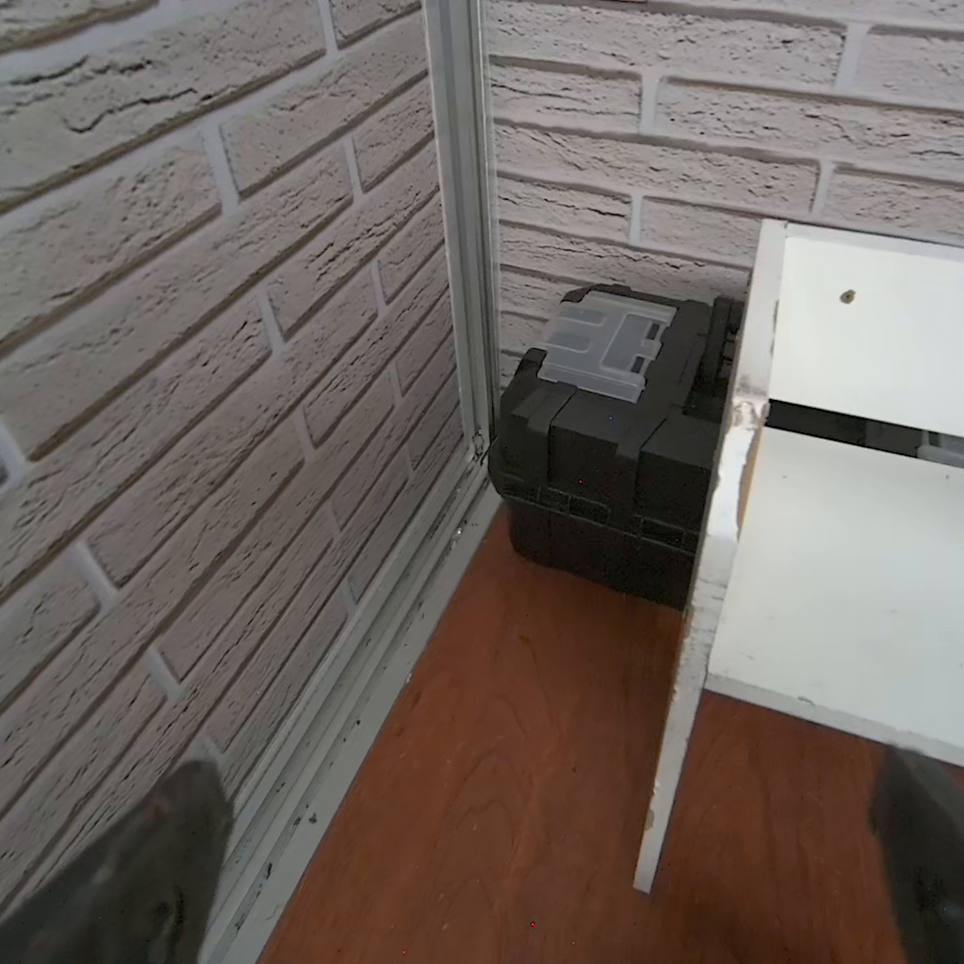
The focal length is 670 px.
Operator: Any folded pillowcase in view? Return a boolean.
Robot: false
